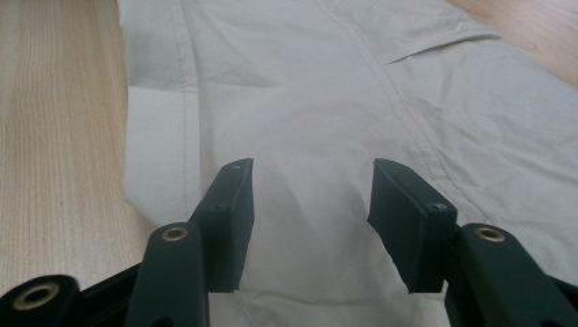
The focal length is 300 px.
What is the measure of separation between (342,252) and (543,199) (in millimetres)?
96

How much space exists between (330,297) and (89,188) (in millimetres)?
127

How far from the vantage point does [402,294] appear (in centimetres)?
8.7

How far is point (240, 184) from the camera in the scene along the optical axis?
78 millimetres

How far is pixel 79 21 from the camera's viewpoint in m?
0.217

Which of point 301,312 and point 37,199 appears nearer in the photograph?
point 301,312

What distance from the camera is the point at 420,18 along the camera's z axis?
0.195m

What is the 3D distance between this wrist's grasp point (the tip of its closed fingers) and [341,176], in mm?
13

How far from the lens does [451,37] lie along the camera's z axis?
18.7 cm

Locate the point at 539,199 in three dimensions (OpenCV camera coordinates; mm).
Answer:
(103, 15, 121)

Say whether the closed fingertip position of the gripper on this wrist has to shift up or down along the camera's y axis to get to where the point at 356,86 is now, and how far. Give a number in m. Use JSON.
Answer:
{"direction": "up", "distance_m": 0.049}

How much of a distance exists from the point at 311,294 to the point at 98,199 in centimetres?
11.3

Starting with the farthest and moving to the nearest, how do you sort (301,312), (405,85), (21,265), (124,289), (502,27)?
(502,27), (405,85), (21,265), (301,312), (124,289)

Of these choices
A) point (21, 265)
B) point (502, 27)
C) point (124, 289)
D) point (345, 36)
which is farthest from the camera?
point (502, 27)

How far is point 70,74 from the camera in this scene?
187mm

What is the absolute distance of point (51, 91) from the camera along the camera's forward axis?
0.179m

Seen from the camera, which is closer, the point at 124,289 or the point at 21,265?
the point at 124,289

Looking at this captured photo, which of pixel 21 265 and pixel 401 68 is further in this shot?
pixel 401 68

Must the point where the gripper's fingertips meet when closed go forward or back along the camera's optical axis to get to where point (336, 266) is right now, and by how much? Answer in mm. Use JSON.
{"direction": "back", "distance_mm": 22}

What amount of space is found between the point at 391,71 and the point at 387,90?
0.016 m

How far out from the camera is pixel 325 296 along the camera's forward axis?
86 mm

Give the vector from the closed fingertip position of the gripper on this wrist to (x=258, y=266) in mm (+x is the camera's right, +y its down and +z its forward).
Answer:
(-18, 25, -22)

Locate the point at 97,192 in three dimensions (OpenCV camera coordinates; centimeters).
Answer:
(-9.2, 1.4, 14.3)

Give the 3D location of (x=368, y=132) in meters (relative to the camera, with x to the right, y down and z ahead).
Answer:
(0.038, -0.014, 0.139)

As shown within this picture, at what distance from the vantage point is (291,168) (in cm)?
11.2

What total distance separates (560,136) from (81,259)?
0.751 ft
